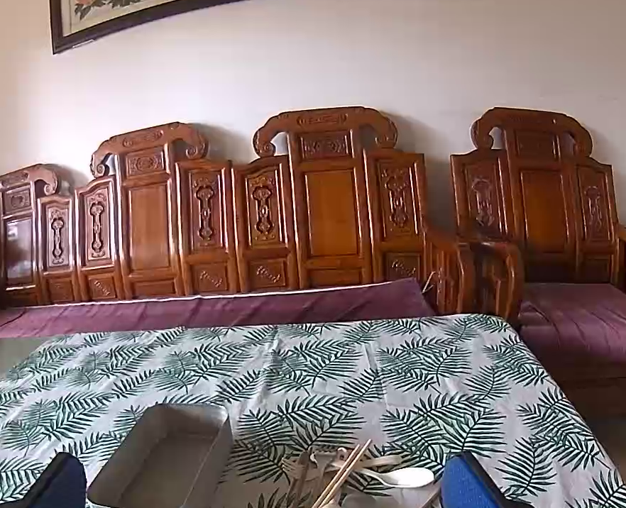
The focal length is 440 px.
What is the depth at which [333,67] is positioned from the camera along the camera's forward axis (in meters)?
1.53

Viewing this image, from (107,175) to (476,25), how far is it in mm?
1572

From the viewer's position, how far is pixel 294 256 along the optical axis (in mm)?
1561

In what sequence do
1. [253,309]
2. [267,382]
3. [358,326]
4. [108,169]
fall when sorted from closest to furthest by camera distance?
[267,382]
[358,326]
[253,309]
[108,169]

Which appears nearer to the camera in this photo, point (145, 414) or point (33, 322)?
point (145, 414)

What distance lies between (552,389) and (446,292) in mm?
573

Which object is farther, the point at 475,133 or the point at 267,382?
the point at 475,133

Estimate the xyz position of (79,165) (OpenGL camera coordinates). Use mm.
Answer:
(-982, 420, -1673)

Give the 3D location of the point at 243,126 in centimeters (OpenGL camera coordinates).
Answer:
(-24.9, 48.9, -160.2)

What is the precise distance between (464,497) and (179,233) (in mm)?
1612

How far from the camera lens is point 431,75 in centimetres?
150.3

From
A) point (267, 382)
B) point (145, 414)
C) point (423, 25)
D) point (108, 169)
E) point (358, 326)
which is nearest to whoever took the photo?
point (145, 414)

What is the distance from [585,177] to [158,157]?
1646mm

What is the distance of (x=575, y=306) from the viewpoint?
1.17 meters

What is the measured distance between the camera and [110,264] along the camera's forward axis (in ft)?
5.36

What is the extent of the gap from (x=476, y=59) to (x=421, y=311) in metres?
0.99

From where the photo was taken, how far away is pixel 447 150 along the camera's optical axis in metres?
1.55

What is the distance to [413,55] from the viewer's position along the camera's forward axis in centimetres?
149.5

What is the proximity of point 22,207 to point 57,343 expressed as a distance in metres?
1.14

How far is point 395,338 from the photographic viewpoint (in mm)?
833

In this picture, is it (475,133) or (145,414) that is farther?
(475,133)

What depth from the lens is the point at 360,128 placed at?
1.53 m

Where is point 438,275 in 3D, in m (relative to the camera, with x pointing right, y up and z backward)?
(0.374, -0.055, -1.263)
